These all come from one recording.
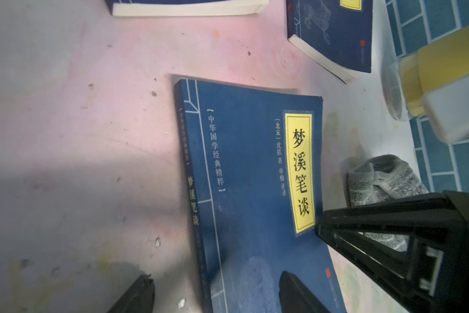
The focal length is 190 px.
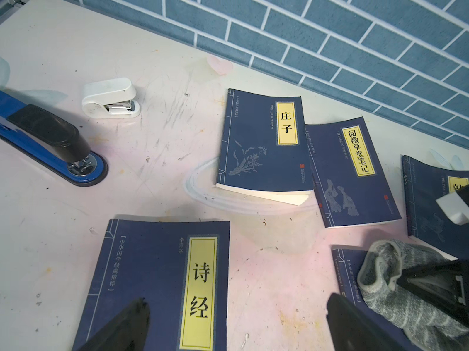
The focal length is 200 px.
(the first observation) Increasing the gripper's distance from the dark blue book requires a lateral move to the right.
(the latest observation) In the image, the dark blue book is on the left.
